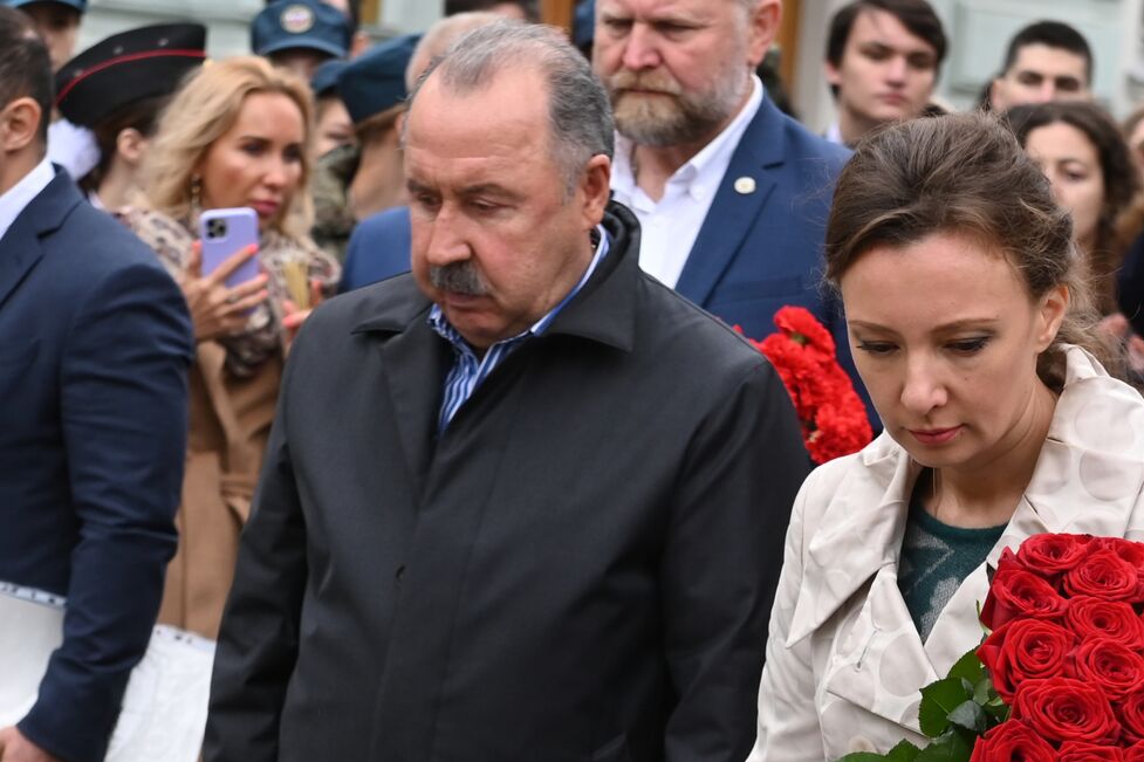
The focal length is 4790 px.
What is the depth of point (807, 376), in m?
7.934
